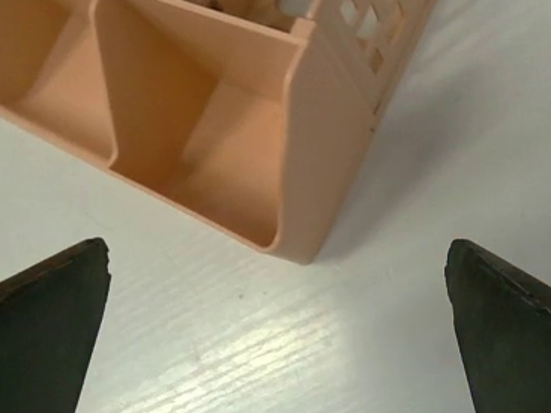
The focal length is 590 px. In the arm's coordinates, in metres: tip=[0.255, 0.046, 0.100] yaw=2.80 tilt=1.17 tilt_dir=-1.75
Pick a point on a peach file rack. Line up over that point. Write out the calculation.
Peach file rack: pixel (195, 111)
Where the gripper would land: (369, 286)
Offset right in the picture ≈ -0.074 m
Offset up in the picture ≈ 0.079 m
Picture right, in the arm's axes = (cos(yaw), sin(yaw)) = (cos(2.80), sin(2.80)) = (-0.942, 0.335)
Picture up, in the arm's axes = (-sin(yaw), cos(yaw)) = (-0.335, -0.942)
Move = offset right * picture right + offset up * picture up = -0.074 * (-0.942, 0.335) + 0.079 * (-0.335, -0.942) = (0.043, -0.099) m
Goal = tip + move = (0.255, 0.046) + (0.043, -0.099) = (0.298, -0.053) m
Length of the move = sqrt(0.043^2 + (-0.099)^2) = 0.108 m
Lined up to begin with (within 0.02 m)? 0.108 >= 0.02, so no
